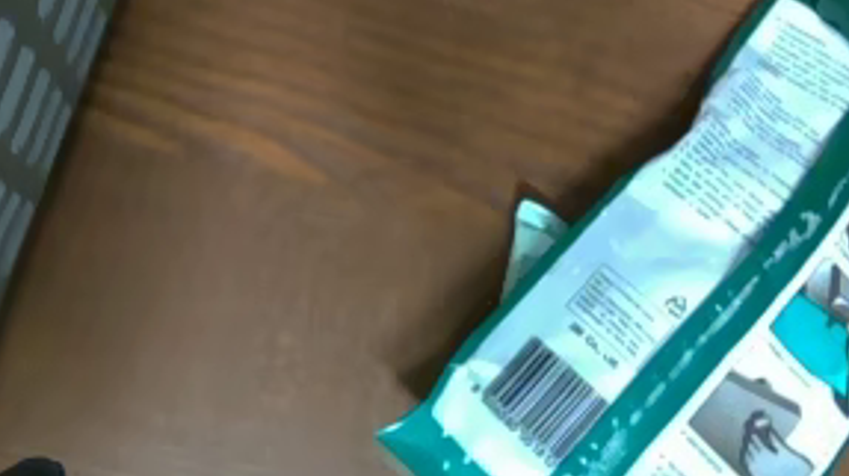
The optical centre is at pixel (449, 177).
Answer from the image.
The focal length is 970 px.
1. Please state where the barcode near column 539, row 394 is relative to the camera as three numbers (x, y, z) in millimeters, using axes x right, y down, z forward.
(31, 77, 338)
